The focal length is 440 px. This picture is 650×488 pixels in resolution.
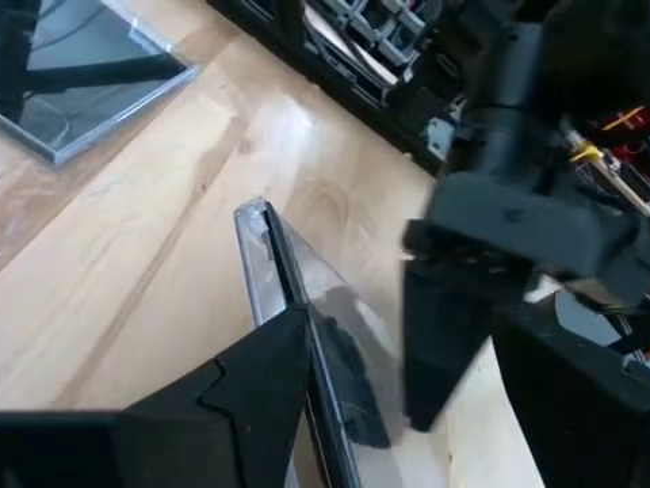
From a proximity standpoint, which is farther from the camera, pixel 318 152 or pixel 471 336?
pixel 318 152

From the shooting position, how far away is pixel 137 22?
25.0cm

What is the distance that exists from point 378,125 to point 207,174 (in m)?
0.19

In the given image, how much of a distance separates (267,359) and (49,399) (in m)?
0.10

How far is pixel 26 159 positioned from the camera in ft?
0.57

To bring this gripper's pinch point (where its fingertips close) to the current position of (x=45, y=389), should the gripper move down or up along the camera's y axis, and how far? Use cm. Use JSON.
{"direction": "down", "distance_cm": 2.5}

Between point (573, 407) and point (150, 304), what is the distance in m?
0.15

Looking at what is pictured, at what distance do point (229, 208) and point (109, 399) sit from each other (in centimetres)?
10.6

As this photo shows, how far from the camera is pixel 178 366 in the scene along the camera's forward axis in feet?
0.56

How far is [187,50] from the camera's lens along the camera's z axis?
26.6 cm

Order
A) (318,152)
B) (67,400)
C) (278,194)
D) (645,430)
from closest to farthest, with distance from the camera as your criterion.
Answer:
(645,430), (67,400), (278,194), (318,152)

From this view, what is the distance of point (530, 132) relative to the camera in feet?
0.56

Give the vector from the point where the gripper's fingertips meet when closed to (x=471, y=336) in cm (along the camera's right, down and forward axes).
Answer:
(3.4, 1.4, 4.7)

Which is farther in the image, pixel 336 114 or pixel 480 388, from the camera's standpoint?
pixel 336 114

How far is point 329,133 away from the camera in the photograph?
0.33 metres

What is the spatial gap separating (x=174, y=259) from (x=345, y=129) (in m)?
0.20

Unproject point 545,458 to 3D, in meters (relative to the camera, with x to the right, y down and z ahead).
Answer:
(0.042, 0.041, 0.081)

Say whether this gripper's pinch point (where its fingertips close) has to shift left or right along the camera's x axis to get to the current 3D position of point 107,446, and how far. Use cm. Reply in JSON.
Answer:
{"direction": "left", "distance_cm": 3.7}

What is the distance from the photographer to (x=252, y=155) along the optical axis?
0.846ft

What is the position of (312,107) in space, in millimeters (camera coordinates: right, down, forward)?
(-9, -100, 328)

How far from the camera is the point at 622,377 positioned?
0.07 m

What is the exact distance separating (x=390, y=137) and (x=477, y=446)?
0.821ft

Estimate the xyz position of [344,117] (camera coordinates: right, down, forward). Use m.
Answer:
(0.016, -0.101, 0.353)

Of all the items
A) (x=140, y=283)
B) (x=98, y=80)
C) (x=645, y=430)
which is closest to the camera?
(x=645, y=430)

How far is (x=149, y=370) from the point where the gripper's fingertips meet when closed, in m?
0.10

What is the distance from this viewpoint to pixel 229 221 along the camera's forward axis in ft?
0.73

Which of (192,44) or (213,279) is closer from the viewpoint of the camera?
(213,279)
